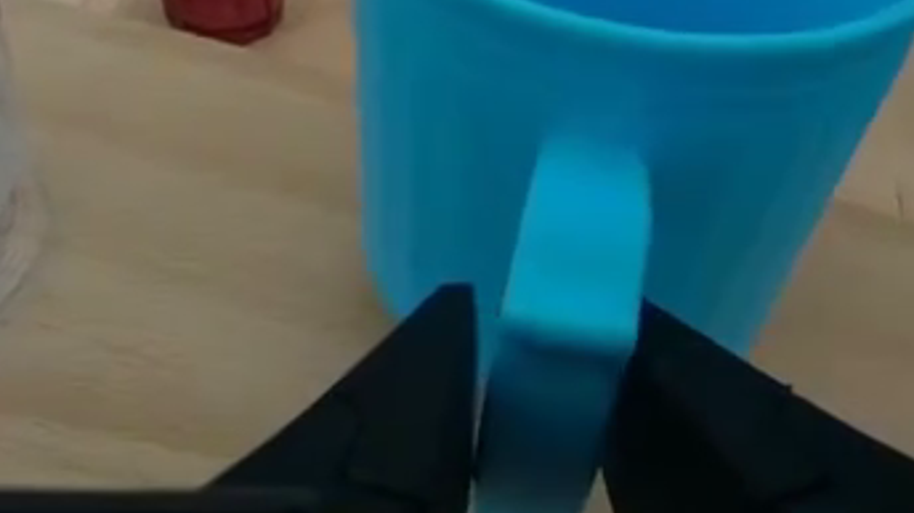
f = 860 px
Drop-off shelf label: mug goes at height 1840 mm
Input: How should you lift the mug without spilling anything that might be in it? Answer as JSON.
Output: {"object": "mug", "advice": "Grip the handle firmly, keep the mug upright and lift it slowly and steadily."}
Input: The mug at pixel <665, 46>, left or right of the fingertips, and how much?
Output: right: 1.3 cm
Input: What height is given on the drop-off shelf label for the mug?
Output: The label gives a height of 1840 mm.
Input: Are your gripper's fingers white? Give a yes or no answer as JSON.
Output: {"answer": "no"}
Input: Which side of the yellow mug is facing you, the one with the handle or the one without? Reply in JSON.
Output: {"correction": "the mug is blue, not yellow", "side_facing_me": "the one with the handle"}
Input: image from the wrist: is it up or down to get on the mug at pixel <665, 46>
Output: up
